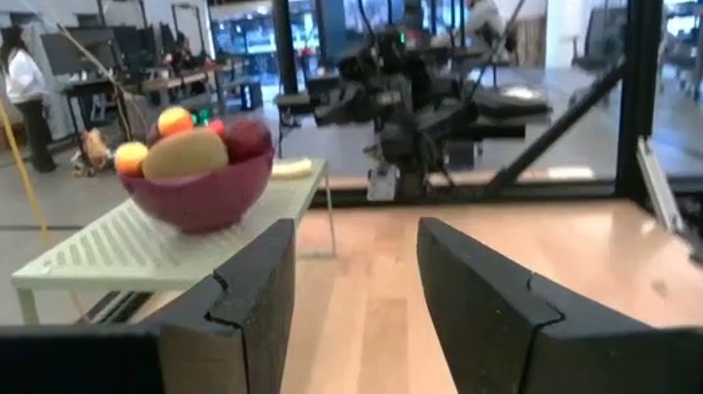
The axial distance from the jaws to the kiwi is 0.238 m.
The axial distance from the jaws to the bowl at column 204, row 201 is 0.231 m.
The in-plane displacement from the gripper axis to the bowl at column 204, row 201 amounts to 0.102 m to the left and 0.103 m down.
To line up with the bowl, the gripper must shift left.
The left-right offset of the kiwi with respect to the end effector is 0.112 m to the left.
